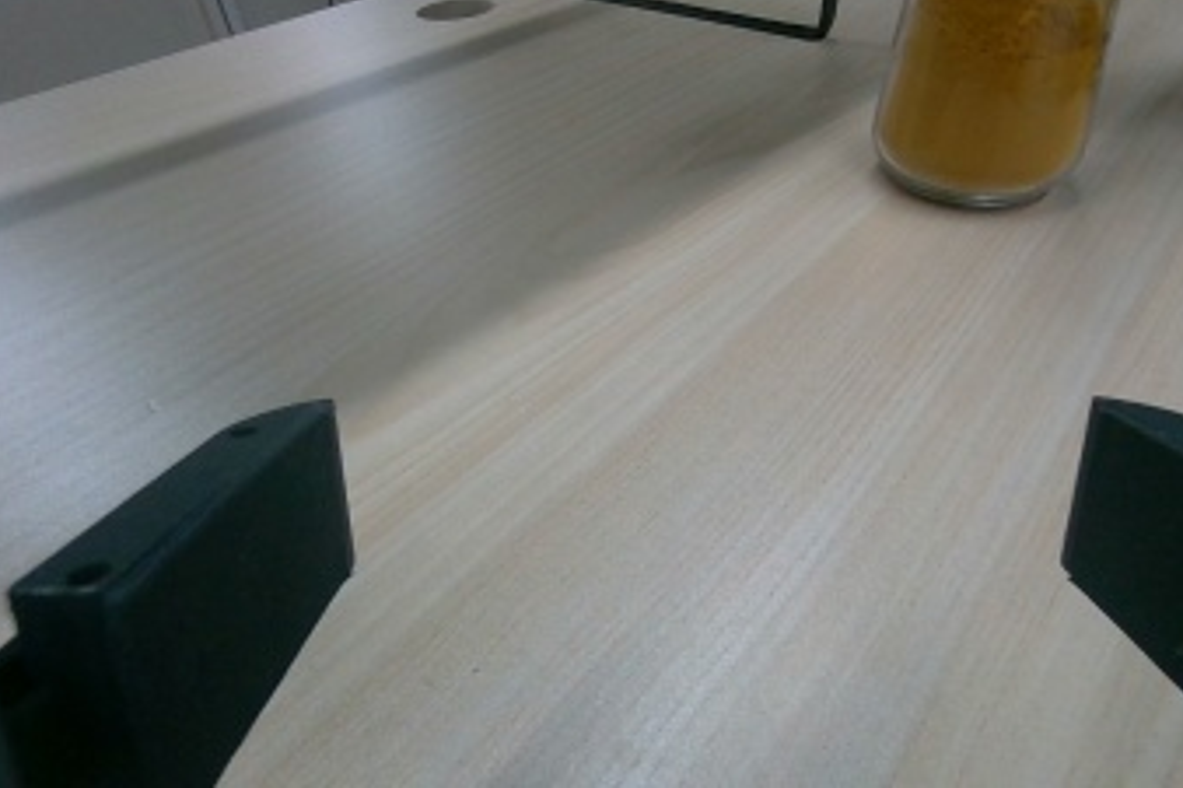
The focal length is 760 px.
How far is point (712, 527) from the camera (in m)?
0.178
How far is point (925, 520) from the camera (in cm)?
17.7
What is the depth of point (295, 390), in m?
0.221
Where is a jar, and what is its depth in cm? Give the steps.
Pixel: (1009, 8)
Endpoints: (898, 40), (1098, 91)
Apparent size = √((1098 - 898)² + (91 - 40)²) = 206 px
Real size ≈ 6.8 cm
Distance = focal length · real size / apparent size = 760 · 6.8 / 206 = 25.1 cm
